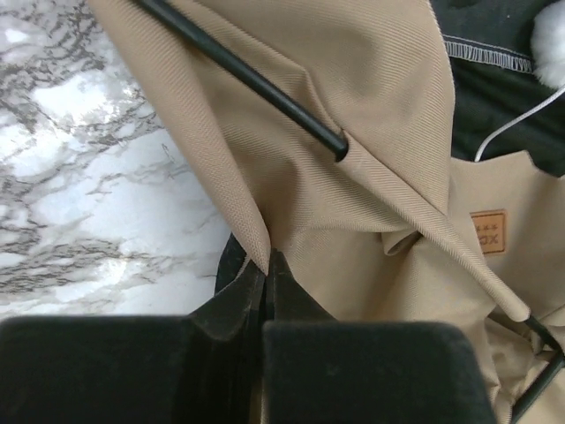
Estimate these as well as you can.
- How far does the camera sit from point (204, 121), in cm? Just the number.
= 12.7
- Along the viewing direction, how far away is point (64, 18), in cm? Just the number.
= 14.4
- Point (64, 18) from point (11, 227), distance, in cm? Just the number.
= 9.9
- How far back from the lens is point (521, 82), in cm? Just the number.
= 20.8
